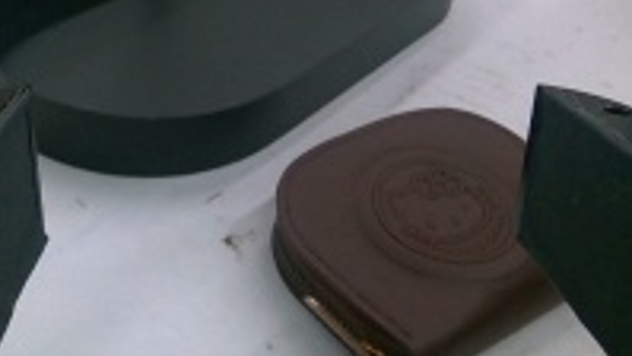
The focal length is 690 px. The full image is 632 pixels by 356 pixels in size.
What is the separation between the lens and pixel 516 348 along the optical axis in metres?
0.239

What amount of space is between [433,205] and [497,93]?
0.423 feet

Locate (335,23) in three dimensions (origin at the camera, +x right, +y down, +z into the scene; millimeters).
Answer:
(9, -83, 372)

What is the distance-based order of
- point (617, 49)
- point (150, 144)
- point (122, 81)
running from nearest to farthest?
point (150, 144) < point (122, 81) < point (617, 49)

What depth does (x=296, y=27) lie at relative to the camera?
365mm

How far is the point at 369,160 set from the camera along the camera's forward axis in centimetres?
25.3

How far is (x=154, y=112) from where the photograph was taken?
0.961 feet

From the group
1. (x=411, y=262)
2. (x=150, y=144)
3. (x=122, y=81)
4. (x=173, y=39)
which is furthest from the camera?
(x=173, y=39)

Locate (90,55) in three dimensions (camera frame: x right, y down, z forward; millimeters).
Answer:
(-108, -58, 315)

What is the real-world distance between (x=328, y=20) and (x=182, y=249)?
18.1cm

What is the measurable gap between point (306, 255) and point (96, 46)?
170mm

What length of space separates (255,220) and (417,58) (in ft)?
0.484

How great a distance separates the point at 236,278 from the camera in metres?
0.238

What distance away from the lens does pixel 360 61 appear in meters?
0.325

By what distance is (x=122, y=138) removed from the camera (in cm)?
25.0

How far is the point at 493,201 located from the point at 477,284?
38 mm

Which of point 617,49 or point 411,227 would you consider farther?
point 617,49

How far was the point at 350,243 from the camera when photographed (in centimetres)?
22.3

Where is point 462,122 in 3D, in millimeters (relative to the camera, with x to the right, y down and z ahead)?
(55, -22, 278)

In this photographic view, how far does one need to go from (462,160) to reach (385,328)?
0.082 m

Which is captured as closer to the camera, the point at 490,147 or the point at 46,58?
the point at 490,147

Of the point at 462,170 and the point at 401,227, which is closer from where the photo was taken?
the point at 401,227

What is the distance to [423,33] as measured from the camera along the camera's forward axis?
0.375 meters
